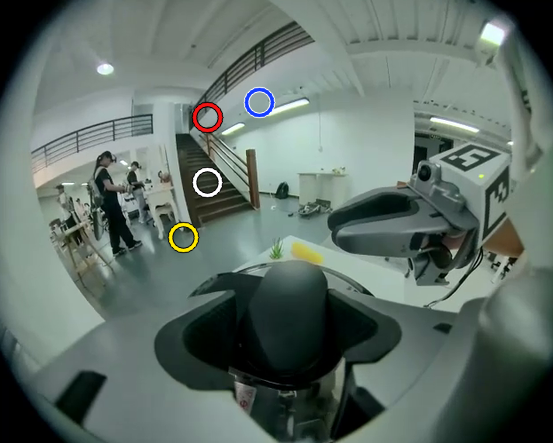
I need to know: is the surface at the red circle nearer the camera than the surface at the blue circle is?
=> No
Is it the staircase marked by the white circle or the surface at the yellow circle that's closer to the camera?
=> I'd say the surface at the yellow circle.
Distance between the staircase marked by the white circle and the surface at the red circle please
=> Roughly 2.25 m in a straight line.
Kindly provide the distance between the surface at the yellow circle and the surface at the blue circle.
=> About 3.42 m.
